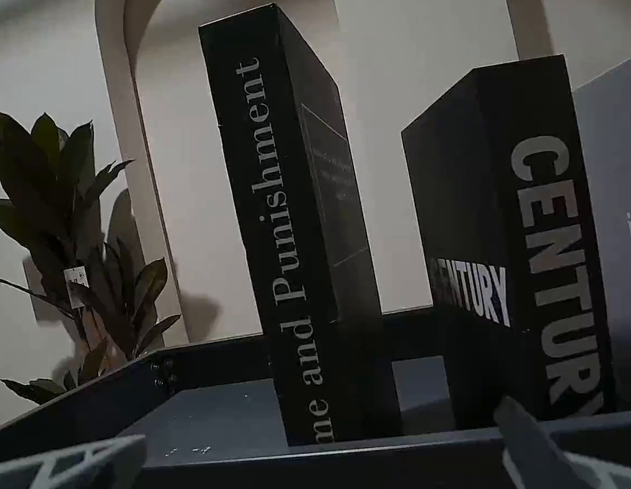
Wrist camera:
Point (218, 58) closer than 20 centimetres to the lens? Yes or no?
No.

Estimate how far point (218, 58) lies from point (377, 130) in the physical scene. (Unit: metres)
1.425 metres.

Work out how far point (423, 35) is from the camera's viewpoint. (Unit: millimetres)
1601 millimetres.

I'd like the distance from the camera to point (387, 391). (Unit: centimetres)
36.6 centimetres.

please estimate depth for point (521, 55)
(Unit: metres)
1.731 metres.

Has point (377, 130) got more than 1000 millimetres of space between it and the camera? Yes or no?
Yes.

